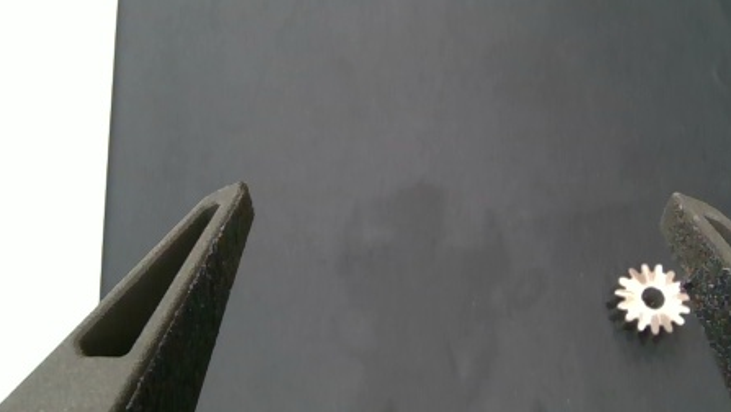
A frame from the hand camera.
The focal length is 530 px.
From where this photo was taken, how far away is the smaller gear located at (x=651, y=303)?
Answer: 37.0 cm
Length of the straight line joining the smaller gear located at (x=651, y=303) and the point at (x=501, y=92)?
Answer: 22.5 cm
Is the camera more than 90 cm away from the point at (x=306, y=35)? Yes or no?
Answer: No
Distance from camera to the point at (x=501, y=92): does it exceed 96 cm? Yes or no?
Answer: No
